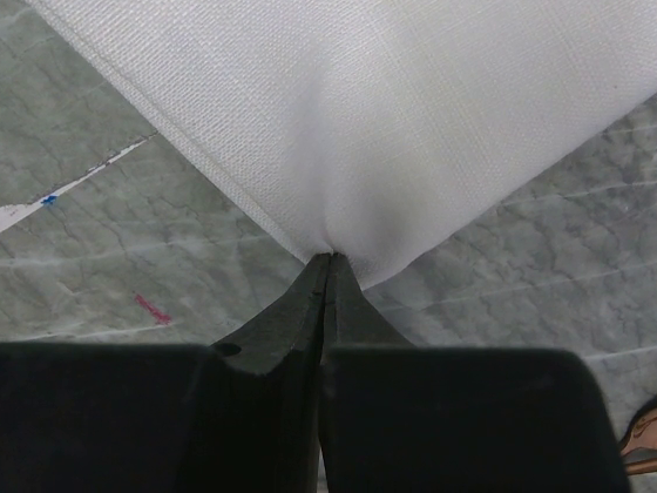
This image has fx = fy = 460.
1. How far forward of the tool tip is the cloth @ [366, 82], along the tool axis? Measure in inches.
0.9 inches
2. sideways move needed to align with the cloth @ [366, 82]? Measure in inches.
0.4 inches to the right
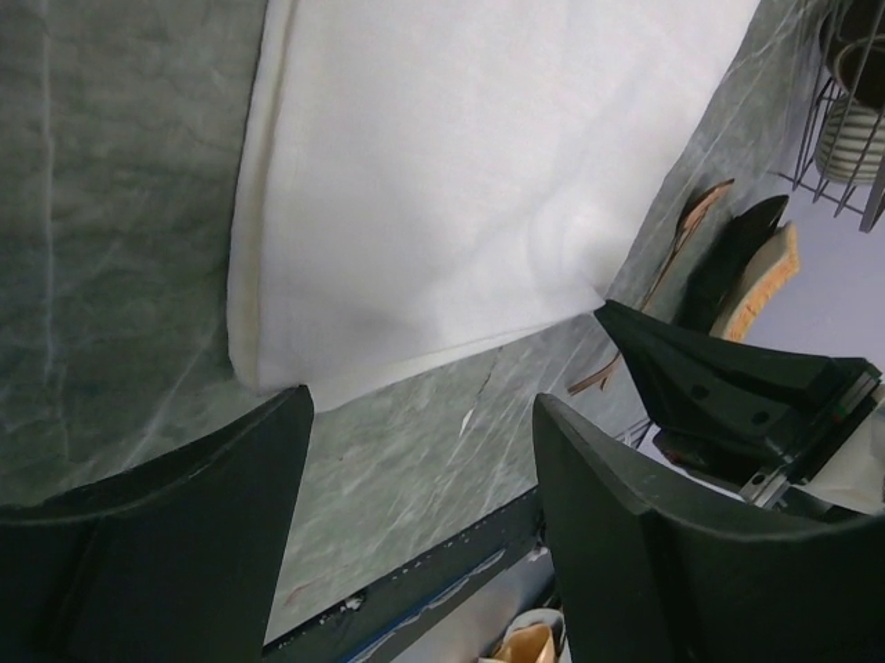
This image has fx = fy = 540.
3. How far forward of the tool tip is the cloth @ [457, 159], along the tool axis? Measure in inches.
3.0 inches
4. sideways move needed to align with the cloth @ [457, 159]? Measure in inches.
0.4 inches to the right
